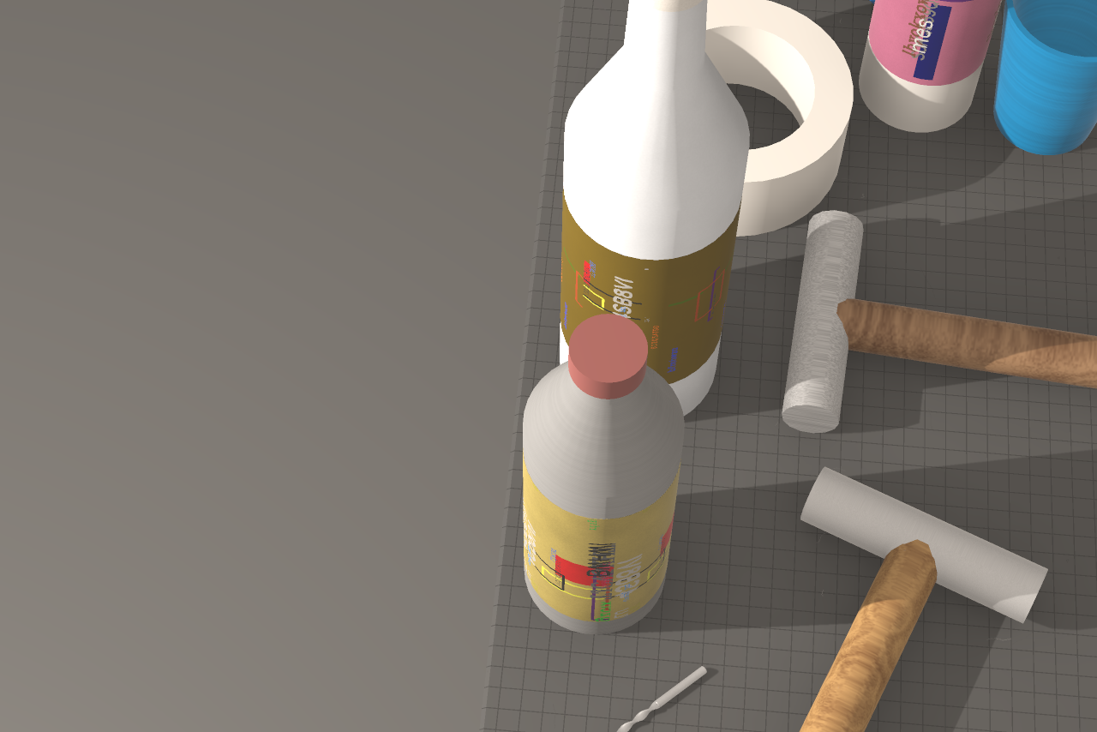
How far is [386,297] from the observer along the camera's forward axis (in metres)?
1.977

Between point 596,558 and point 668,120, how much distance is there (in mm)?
189

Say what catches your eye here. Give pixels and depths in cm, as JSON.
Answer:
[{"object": "hammer", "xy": [901, 333], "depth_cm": 103.1}]

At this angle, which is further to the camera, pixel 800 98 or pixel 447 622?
pixel 447 622

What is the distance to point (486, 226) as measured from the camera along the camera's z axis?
2.016m

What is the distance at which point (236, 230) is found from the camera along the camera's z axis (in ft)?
6.601

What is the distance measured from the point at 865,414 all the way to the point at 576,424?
0.790 feet

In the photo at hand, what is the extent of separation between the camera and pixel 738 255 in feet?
3.542

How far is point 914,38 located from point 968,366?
0.532ft

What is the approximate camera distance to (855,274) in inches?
41.41

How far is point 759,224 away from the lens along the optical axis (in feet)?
3.534

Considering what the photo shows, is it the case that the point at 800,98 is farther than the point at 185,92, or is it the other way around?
the point at 185,92

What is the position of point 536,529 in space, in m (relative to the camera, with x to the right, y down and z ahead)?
(-0.005, 0.069, 0.916)

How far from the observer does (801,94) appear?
1.101m

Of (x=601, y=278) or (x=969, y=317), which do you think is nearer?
(x=601, y=278)

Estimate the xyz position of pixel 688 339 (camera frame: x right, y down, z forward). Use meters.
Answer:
(0.063, -0.012, 0.968)

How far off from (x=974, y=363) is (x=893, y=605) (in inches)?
5.47

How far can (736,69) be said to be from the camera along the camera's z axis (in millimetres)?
1120
